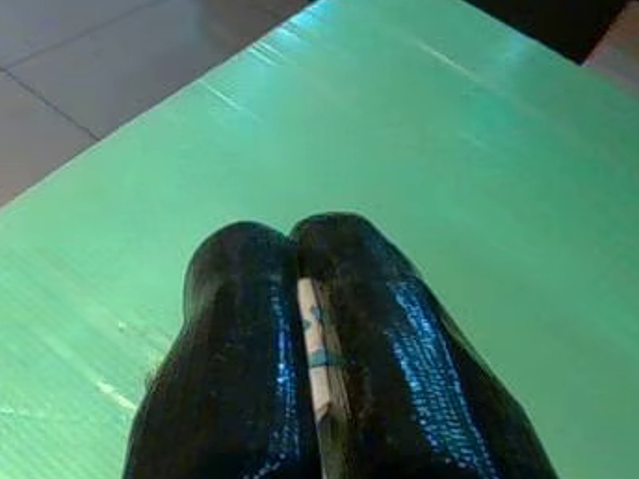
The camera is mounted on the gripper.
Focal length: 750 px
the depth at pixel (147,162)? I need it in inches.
That's 11.2 inches.

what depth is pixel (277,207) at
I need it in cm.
29.2 centimetres, roughly.

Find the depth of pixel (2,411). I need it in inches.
Somewhere near 8.1 inches.

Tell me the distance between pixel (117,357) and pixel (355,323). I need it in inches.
About 6.7 inches.

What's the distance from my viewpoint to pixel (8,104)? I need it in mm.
1006 millimetres.

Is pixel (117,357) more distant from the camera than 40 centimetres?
No

